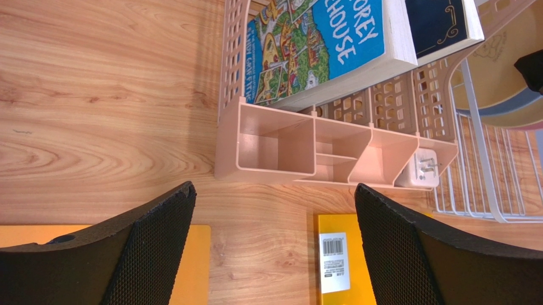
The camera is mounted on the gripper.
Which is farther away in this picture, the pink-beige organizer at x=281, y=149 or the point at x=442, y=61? the point at x=442, y=61
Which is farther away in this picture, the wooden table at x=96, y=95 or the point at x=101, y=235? the wooden table at x=96, y=95
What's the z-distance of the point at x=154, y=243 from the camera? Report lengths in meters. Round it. 0.10 m
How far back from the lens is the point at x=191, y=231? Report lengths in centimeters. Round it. 30 cm
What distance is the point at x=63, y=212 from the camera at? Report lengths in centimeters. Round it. 26 cm
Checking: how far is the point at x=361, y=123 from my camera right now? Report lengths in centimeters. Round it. 34 cm
